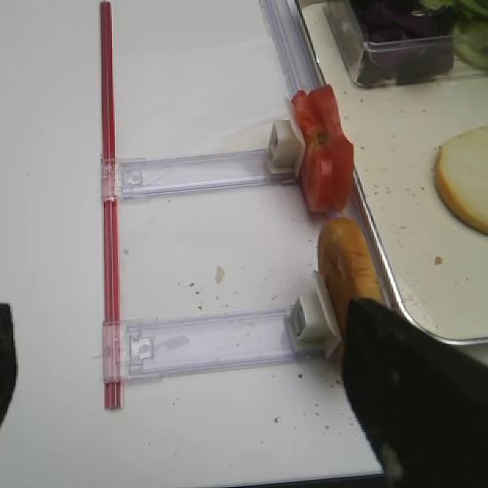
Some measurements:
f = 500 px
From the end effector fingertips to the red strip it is 23.8 cm.
